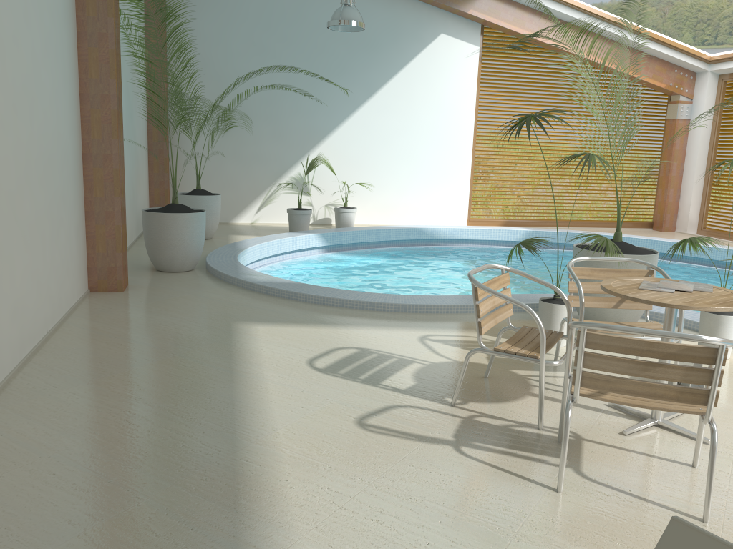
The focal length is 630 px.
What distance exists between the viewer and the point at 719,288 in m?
3.31

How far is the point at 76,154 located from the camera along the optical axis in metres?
5.28

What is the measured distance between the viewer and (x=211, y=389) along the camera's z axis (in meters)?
3.56

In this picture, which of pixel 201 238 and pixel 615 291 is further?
pixel 201 238

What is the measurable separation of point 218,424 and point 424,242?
835cm

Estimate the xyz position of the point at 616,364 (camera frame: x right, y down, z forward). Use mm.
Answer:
(1003, 360, 2544)

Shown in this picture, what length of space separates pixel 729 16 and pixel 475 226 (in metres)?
10.1

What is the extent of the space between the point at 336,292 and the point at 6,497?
360cm

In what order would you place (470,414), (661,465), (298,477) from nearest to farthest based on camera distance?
1. (298,477)
2. (661,465)
3. (470,414)

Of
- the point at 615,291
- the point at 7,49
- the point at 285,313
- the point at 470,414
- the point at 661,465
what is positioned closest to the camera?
the point at 661,465

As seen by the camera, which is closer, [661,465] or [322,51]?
[661,465]

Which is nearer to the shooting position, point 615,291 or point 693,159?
point 615,291

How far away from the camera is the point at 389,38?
1106 cm

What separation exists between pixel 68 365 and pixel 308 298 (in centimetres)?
225

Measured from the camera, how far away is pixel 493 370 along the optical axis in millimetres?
4069

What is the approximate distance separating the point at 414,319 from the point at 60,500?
3.25 meters

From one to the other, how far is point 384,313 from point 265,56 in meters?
6.88

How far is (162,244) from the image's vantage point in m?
6.56

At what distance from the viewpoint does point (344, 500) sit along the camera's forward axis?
250 centimetres

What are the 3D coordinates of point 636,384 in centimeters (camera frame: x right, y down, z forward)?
(108, 44, 254)

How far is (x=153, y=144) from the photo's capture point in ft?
33.7

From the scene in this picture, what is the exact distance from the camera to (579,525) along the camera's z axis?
2.39m

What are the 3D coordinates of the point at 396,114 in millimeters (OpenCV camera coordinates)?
(531, -2859, 11344)
